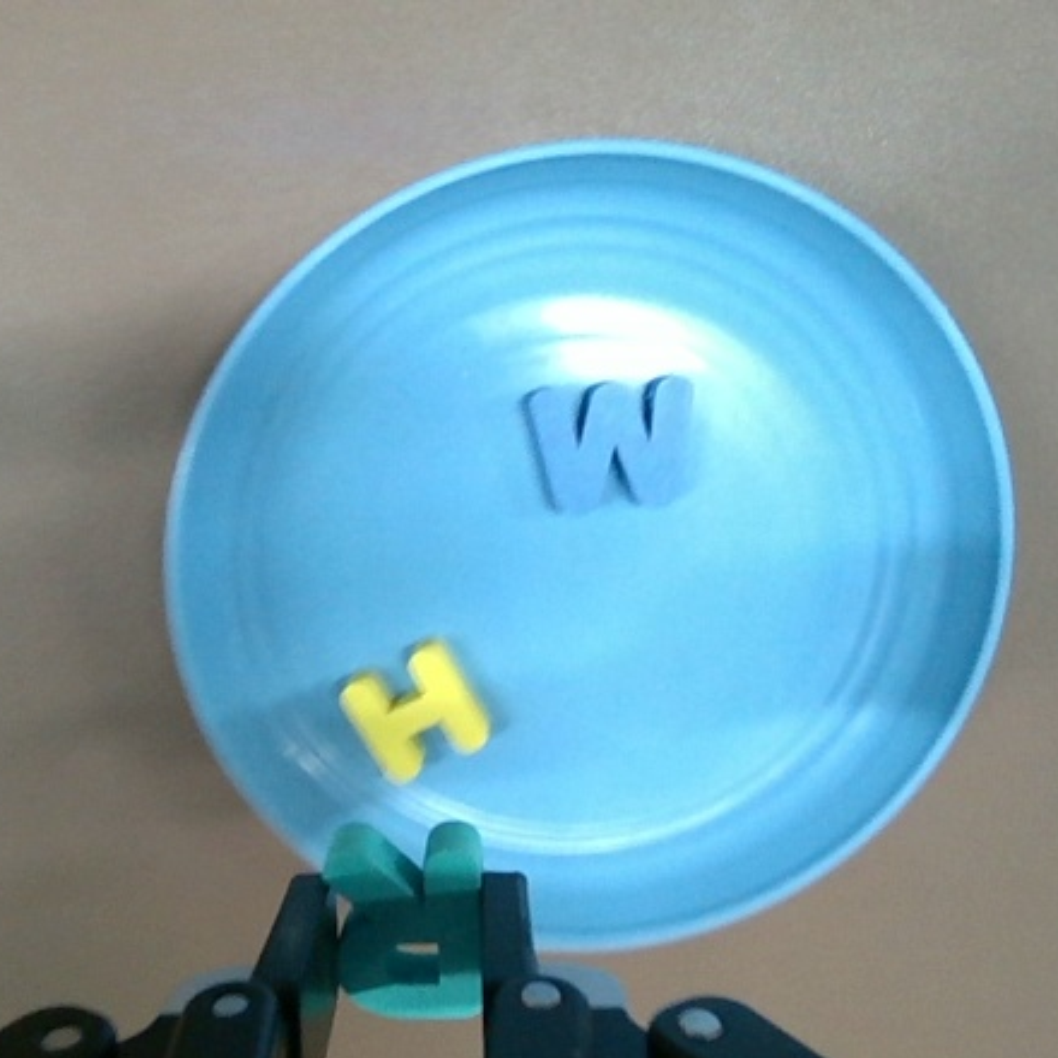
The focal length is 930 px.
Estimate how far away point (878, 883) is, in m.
0.27
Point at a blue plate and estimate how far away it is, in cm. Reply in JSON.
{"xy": [722, 662], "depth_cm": 24.4}
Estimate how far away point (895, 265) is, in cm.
19.6
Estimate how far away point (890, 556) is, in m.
0.23
